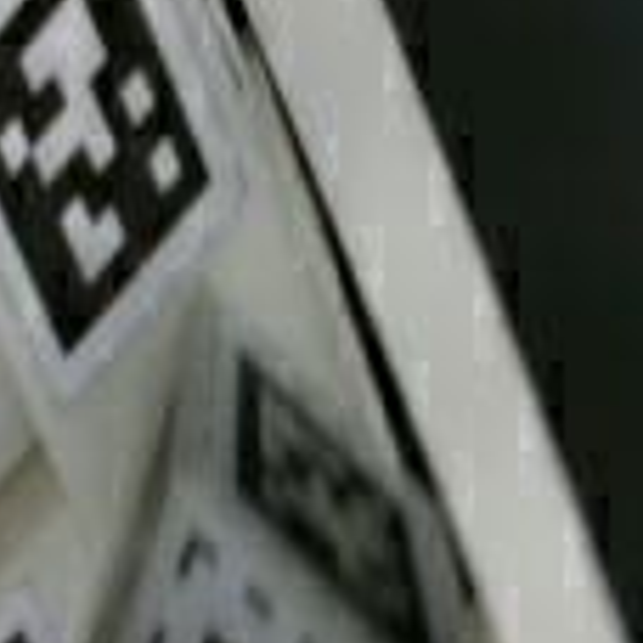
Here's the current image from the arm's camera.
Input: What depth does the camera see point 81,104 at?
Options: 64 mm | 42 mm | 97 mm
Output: 97 mm
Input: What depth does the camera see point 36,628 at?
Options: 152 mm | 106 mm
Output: 106 mm
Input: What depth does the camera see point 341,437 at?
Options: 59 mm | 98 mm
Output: 98 mm
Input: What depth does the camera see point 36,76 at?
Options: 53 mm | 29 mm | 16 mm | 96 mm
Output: 96 mm
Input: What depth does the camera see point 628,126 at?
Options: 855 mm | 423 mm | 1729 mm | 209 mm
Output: 209 mm
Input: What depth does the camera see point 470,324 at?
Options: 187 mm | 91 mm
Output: 187 mm
